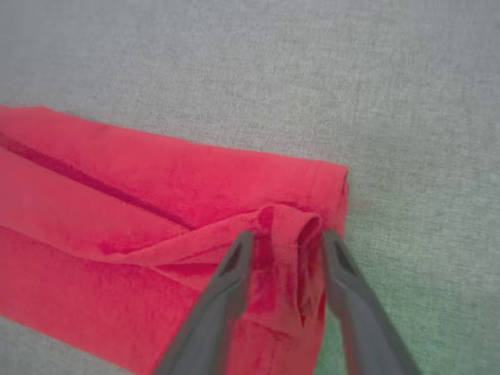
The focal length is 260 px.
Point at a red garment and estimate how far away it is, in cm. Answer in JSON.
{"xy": [97, 212], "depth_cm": 14.3}
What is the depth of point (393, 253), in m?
0.121
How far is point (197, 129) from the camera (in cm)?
15.7
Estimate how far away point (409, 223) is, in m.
0.124
